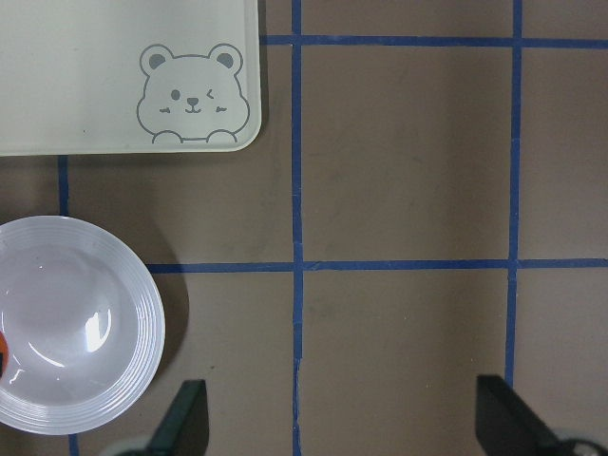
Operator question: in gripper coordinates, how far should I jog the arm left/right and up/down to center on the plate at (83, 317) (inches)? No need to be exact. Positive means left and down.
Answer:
+10, +3
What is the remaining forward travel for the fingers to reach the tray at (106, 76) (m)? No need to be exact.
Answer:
0.31
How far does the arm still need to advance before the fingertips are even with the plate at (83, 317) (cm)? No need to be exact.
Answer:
30
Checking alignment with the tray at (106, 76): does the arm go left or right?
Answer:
left
